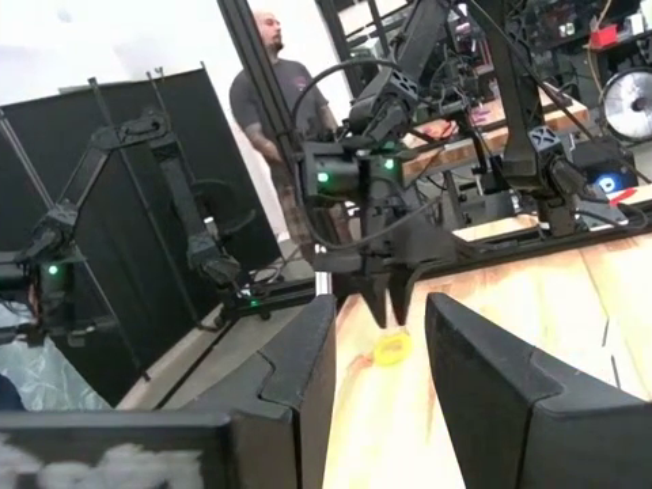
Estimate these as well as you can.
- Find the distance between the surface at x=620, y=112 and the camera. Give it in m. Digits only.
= 3.201
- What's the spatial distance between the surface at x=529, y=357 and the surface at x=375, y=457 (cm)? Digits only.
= 39.2
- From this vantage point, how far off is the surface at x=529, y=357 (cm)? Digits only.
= 7.1
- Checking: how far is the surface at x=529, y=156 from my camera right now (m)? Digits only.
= 0.588
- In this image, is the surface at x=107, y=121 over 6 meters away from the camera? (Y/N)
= N.
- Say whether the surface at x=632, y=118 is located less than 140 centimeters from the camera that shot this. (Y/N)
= N.
